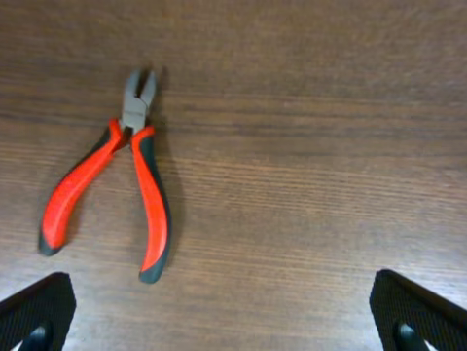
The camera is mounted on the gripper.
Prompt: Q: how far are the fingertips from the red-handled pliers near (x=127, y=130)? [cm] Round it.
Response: The fingertips are 10 centimeters from the red-handled pliers near (x=127, y=130).

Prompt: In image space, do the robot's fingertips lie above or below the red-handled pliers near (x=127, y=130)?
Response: In the shot, the robot's fingertips are below the red-handled pliers near (x=127, y=130).

